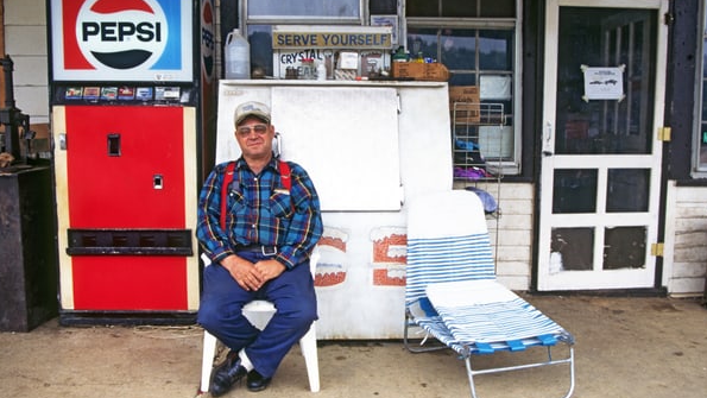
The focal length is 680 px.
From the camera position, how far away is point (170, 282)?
4090 mm

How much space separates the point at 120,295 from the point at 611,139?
3.50m

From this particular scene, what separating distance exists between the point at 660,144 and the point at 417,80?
79.9 inches

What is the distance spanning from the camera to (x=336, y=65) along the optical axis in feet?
13.7

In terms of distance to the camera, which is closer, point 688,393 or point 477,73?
point 688,393

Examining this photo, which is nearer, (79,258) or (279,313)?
(279,313)

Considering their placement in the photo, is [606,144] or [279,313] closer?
[279,313]

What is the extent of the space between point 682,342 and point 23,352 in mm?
3769

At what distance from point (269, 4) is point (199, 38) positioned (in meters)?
0.84

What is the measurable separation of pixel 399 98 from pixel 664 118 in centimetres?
217

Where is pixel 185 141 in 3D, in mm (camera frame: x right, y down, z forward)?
(-980, -334, 4004)

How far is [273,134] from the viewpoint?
371 cm

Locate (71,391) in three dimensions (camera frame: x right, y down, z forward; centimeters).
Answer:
(-134, 92, 327)

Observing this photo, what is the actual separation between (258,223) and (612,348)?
7.08ft

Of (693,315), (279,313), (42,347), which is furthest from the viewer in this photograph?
(693,315)

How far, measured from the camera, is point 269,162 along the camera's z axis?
3476mm

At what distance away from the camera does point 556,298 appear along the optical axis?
16.0 ft

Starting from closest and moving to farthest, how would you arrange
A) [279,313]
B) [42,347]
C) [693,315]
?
[279,313] → [42,347] → [693,315]

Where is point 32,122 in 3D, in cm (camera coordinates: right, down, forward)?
(-223, -53, 477)

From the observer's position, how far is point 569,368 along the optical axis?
359cm

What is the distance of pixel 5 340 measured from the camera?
3937mm

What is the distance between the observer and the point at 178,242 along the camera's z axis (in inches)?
159

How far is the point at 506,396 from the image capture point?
3259 mm
